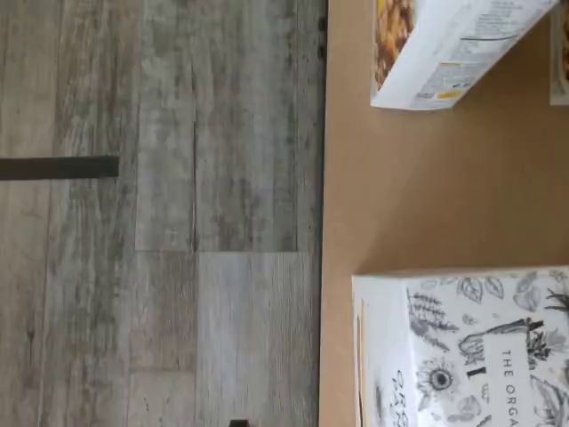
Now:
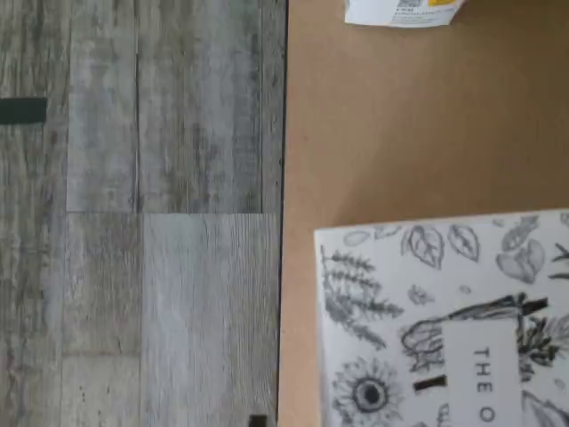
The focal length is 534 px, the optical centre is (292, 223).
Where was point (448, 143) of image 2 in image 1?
[452, 200]
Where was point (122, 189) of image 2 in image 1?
[181, 231]
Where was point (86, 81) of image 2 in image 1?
[152, 143]
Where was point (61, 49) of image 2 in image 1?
[132, 116]
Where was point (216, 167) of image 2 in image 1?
[259, 214]
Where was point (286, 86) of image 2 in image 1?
[325, 154]
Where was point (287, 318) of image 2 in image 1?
[327, 339]
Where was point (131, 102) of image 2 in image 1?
[189, 161]
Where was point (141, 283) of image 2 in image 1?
[197, 310]
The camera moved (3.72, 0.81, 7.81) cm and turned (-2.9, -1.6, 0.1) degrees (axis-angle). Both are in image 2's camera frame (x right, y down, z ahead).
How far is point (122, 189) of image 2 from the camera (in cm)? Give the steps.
Match in image 1: (181, 231)
Lens distortion: small
Without the rotation = (181, 231) rotated by (2.9, 1.6, -0.1) degrees = (196, 204)
Shift in x = 196 - 122 = 74 px
Pixels from centre = 196 - 292 = -96 px
Depth = (focal length * move right - pixels from centre * move ahead) / shift = (534 * 3.72 - (-96) * 7.81) / 74 = (1986.48 - (-749.76)) / 74 = 2736.24 / 74 = 37.0 cm
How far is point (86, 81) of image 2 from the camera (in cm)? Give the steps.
Match in image 1: (152, 143)
Lens distortion: small
Without the rotation = (152, 143) rotated by (2.9, 1.6, -0.1) degrees = (166, 116)
Shift in x = 166 - 86 = 80 px
Pixels from centre = 166 - 292 = -126 px
Depth = (focal length * move right - pixels from centre * move ahead) / shift = (534 * 3.72 - (-126) * 7.81) / 80 = (1986.48 - (-984.06)) / 80 = 2970.54 / 80 = 37.1 cm
